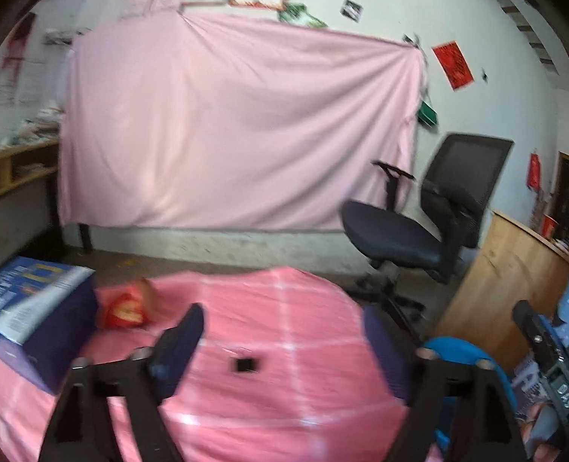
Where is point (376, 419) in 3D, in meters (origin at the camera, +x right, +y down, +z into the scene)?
(0.089, 0.177, 0.151)

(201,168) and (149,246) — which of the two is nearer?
(201,168)

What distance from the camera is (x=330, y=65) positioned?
2.905ft

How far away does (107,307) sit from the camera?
207mm

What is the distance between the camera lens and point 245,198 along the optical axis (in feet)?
3.552

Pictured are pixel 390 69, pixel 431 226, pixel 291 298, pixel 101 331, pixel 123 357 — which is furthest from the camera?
pixel 431 226

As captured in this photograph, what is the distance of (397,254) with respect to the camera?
61.0 cm

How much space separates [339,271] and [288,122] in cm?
90.0

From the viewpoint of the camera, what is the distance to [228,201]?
1.077 m

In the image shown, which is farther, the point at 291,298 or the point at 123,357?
the point at 291,298

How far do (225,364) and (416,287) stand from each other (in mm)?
1493

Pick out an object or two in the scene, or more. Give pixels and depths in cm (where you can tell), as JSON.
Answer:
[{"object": "black office chair", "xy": [412, 235], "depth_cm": 70.2}, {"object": "pink sheet", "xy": [224, 133], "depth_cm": 95.9}, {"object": "blue box", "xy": [35, 318]}, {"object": "crumpled red wrapper", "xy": [126, 311], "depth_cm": 20.8}, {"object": "wooden counter", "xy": [507, 291]}, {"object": "table", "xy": [280, 416], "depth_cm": 15.5}]

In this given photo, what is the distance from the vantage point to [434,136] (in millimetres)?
1082

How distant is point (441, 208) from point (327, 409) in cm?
95.7

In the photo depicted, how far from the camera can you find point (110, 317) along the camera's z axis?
0.644ft

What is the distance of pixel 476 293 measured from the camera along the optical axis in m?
0.558

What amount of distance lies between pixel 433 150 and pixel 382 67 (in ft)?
1.855

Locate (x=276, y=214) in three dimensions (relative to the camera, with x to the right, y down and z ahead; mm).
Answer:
(-38, -82, 1138)
